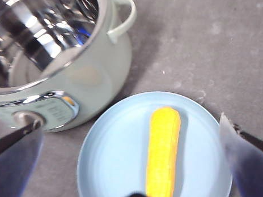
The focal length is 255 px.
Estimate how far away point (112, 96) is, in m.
0.387
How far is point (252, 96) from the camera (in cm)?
36.1
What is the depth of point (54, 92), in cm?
31.6
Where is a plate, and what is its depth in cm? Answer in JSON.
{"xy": [111, 161], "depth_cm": 35.8}
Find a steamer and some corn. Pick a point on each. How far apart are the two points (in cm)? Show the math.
Steamer: at (89, 76), depth ≈ 33.3 cm
Corn: at (163, 155), depth ≈ 31.5 cm
Difference across the image ≈ 13.5 cm
Depth difference = 33.3 − 31.5 = 1.8 cm
Straight-line distance = √(difference across the image² + depth difference²) = √(13.5² + 1.8²) = 13.6 cm
